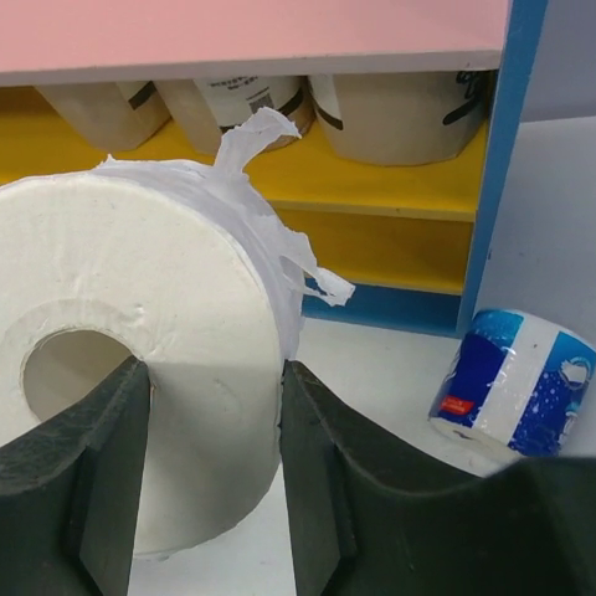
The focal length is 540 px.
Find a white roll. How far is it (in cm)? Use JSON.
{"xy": [137, 257], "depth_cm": 13.0}
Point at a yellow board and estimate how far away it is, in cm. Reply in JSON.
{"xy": [5, 139], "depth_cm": 48.8}
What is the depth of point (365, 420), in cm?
9.6
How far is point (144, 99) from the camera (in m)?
0.389
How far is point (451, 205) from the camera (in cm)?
32.7
